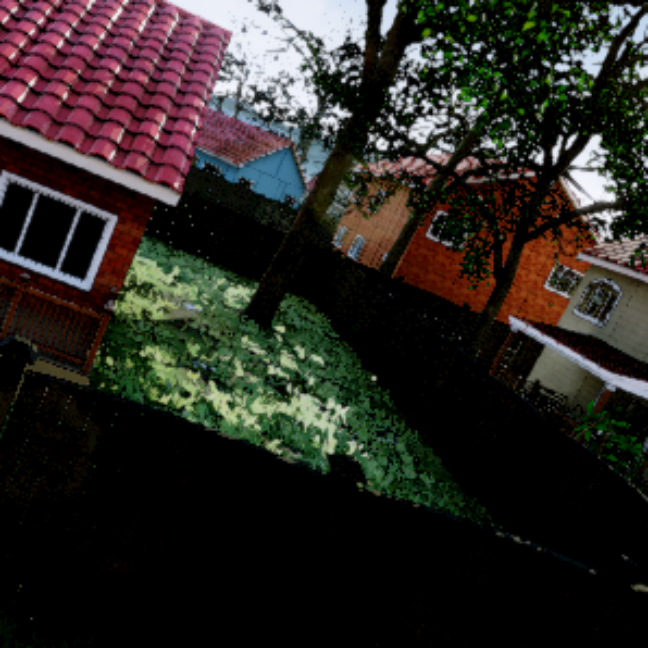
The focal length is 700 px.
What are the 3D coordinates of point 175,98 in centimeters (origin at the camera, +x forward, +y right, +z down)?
(1254, -284, -422)

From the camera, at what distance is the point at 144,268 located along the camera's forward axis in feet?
70.2

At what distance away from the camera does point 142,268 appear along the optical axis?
21399 millimetres

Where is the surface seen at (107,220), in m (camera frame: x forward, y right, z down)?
(11.38, -3.74, -1.79)

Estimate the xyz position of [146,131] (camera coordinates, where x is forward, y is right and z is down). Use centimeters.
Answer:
(1130, -304, -328)

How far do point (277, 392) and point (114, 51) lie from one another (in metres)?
8.21

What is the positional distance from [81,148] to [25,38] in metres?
2.91

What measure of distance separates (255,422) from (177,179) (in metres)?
5.15

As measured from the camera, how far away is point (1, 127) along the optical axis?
999 cm

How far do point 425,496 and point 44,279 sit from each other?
820 cm

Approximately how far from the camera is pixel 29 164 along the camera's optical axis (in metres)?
10.8

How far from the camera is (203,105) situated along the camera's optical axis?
42.2 ft

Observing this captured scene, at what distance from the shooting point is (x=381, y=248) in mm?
39191

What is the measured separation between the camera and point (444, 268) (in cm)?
3659

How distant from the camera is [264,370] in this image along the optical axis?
17140 millimetres

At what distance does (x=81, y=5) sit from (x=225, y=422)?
8632 millimetres

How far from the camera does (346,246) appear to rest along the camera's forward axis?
1765 inches

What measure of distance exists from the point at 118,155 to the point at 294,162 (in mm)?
49433
